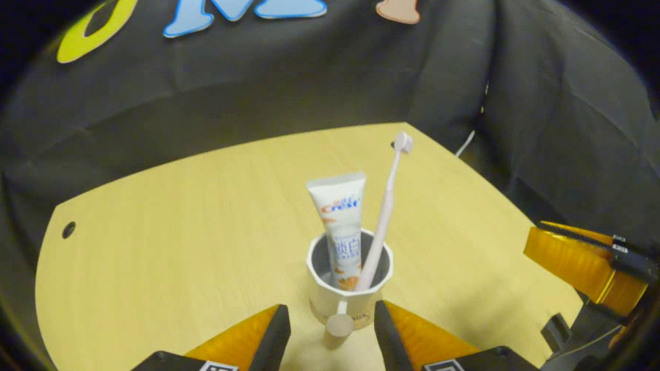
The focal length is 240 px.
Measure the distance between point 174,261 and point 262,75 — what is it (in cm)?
46.0

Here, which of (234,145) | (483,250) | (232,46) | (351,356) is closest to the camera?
(351,356)

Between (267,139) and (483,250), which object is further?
(267,139)

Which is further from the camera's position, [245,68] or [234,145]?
[234,145]

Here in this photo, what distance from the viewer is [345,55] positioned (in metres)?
0.494

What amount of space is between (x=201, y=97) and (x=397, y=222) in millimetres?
511

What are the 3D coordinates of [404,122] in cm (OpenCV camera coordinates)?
(22.7, -22.6, 67.9)

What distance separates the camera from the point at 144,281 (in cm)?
23.2

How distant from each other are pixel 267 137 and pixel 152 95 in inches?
12.80

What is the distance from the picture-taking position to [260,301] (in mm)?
244

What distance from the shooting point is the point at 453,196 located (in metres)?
0.419

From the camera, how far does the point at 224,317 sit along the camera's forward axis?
0.724 feet

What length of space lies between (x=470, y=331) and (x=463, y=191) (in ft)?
1.042

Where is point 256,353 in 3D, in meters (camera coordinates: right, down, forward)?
(-0.032, 0.078, 0.071)

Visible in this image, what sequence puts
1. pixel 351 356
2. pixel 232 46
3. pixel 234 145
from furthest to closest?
pixel 234 145 > pixel 232 46 > pixel 351 356

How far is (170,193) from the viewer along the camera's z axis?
0.381 meters

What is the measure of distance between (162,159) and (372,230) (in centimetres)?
54.5

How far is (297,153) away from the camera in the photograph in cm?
50.8

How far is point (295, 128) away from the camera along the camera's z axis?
59.3 cm

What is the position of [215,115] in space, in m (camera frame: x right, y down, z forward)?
(-0.268, -0.196, 0.492)

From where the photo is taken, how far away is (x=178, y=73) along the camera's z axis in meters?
0.386

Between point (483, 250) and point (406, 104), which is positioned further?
point (406, 104)

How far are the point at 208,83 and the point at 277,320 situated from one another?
0.538 metres
